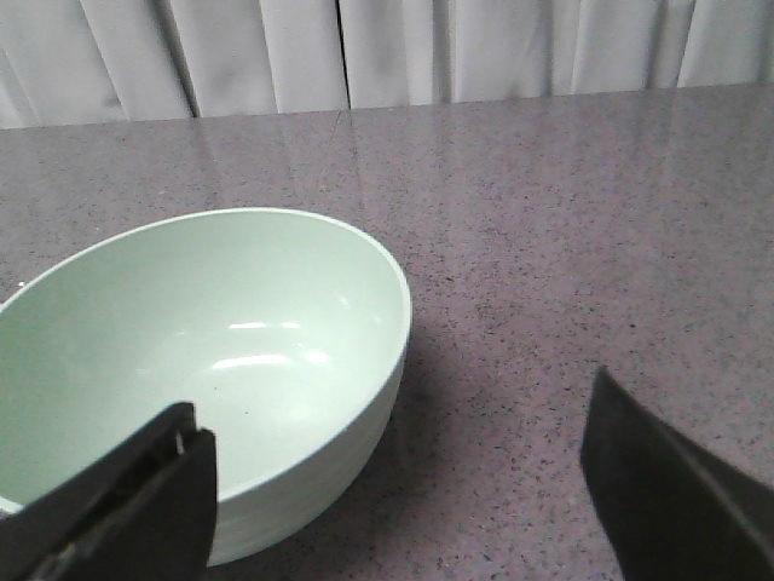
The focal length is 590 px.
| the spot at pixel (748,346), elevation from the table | 0.000m |
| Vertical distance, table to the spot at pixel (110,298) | 0.072m |
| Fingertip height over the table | 0.169m |
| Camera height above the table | 0.263m |
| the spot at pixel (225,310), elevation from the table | 0.041m |
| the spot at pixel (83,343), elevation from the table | 0.060m |
